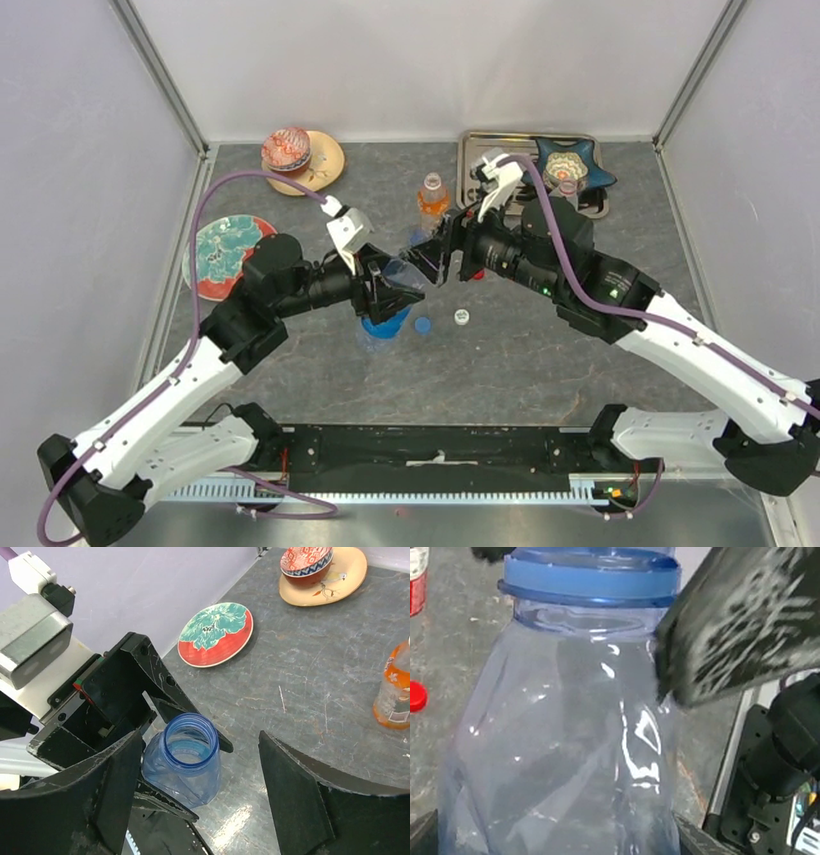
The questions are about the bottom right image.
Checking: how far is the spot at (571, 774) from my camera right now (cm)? 9
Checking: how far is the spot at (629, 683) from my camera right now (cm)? 9
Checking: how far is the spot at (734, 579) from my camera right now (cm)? 7
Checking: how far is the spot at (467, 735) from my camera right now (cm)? 10
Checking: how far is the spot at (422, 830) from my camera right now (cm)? 12
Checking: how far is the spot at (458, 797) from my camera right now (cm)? 10
